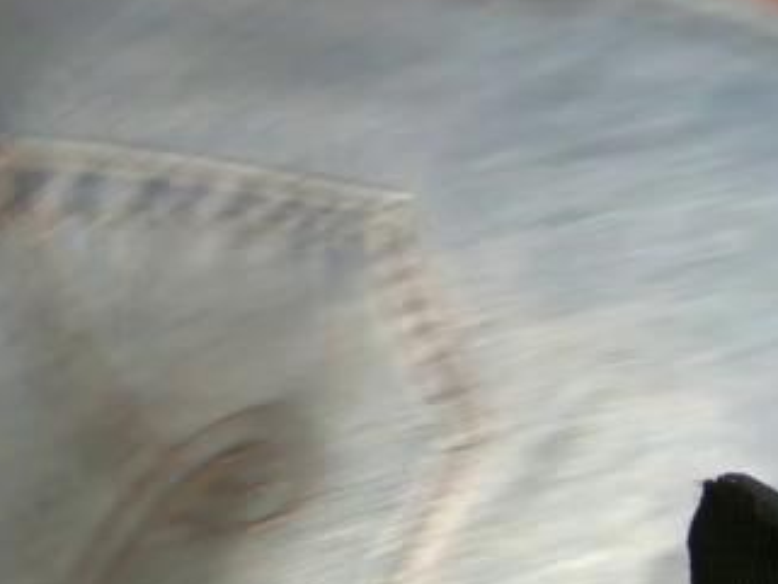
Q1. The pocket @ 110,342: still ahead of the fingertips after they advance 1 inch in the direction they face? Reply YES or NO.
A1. YES

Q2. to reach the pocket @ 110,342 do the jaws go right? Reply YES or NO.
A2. NO

